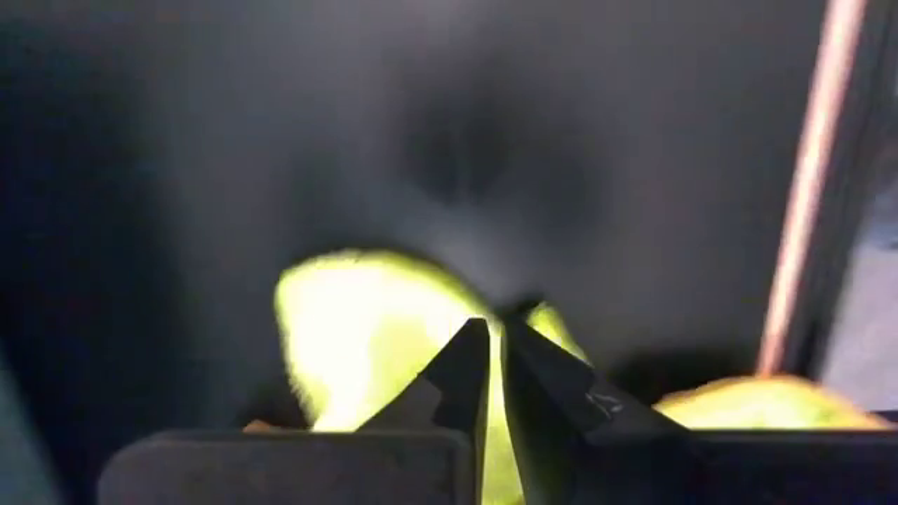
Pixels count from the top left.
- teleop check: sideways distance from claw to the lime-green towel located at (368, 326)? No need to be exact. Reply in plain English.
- For the fingers to line up with the lime-green towel located at (368, 326), the hand should shift 0.04 m left.
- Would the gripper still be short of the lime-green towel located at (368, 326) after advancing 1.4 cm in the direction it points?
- Yes
